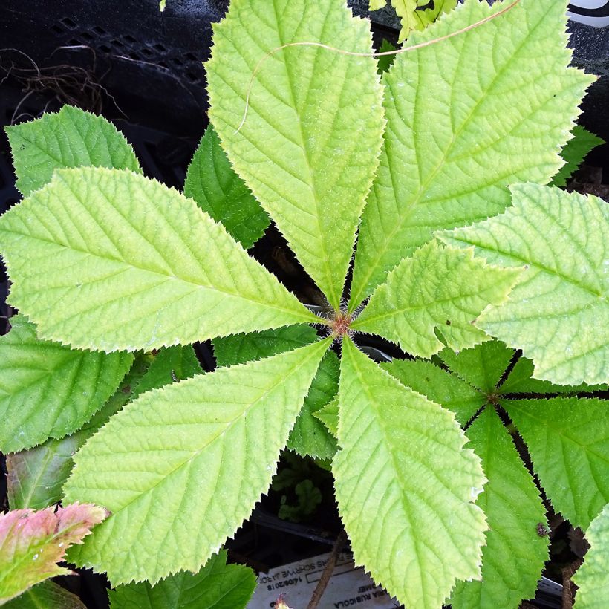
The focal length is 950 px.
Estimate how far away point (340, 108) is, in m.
0.376
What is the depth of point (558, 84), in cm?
37.1
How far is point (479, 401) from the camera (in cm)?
42.5
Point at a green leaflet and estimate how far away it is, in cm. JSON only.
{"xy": [186, 464], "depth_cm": 37.1}
